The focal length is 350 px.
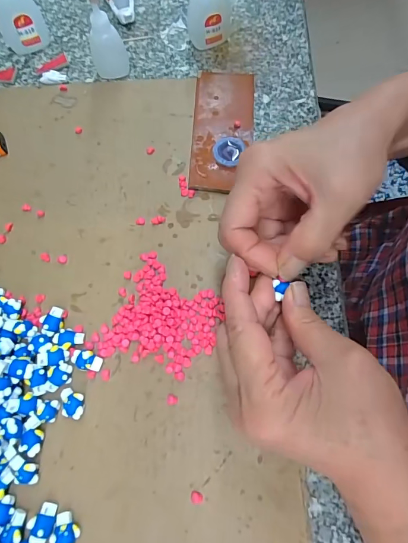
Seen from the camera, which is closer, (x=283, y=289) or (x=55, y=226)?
(x=283, y=289)

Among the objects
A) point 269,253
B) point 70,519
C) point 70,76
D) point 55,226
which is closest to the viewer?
point 269,253

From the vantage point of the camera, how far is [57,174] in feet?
1.063

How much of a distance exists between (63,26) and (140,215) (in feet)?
0.876

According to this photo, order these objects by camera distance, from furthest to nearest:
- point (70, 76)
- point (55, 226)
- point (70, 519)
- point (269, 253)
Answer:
point (70, 76) > point (55, 226) > point (70, 519) > point (269, 253)

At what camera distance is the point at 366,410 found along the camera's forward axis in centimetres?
16.6

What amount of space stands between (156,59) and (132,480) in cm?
39.3

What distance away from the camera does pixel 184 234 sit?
0.304 meters

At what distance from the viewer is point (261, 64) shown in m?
0.366

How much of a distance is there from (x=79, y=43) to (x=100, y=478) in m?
0.424

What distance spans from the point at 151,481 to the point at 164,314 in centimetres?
11.3

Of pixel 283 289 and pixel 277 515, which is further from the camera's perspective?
pixel 277 515

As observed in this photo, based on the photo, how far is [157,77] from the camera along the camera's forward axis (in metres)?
0.363

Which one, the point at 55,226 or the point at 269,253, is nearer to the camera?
the point at 269,253

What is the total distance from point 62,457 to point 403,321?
252 millimetres

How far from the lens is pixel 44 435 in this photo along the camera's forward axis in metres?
0.254

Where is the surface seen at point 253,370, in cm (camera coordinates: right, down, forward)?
(2.4, 4.7, 17.3)

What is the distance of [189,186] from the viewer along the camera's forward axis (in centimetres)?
31.2

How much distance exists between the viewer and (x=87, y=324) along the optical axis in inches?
11.02

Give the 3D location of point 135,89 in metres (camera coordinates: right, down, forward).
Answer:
(-0.071, -0.190, 0.354)

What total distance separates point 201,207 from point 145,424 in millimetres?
179

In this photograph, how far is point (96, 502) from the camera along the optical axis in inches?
9.66

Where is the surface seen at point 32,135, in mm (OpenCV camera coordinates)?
(-168, -134, 336)
